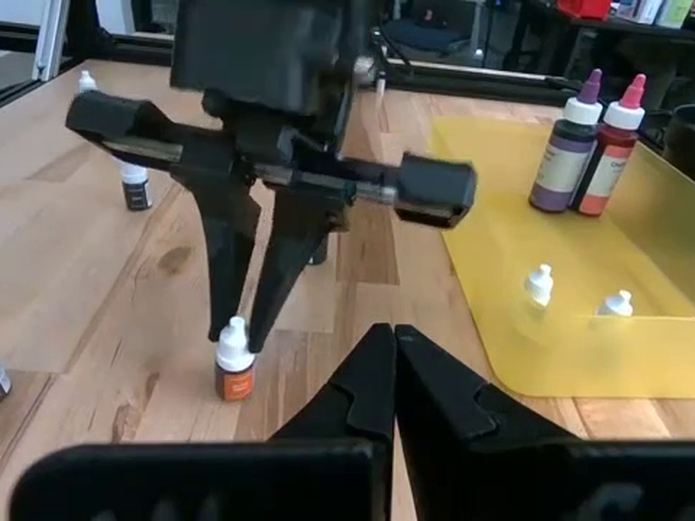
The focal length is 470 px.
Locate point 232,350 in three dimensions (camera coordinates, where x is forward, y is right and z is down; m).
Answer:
(0.219, -0.054, 0.043)

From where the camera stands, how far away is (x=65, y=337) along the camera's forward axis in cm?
25.8

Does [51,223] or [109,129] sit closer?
[109,129]

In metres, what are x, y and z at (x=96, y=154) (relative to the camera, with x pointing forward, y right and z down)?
(0.441, -0.240, -0.101)

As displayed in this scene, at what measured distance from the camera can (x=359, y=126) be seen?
22.20 inches

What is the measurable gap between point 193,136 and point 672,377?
27.3 centimetres

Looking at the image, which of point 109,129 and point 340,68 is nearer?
point 340,68

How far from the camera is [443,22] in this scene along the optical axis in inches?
126.27

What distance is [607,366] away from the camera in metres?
0.242

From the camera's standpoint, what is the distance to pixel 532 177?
445 millimetres

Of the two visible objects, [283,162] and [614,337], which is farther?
[614,337]

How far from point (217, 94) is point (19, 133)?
1.366 ft

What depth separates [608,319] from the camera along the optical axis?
22.1 centimetres

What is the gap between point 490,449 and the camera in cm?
5.4

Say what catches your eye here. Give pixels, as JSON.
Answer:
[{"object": "yellow tray", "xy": [692, 310]}]

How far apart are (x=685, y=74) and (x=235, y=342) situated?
3109mm

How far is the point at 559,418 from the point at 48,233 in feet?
1.163

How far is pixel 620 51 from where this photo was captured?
2547 mm
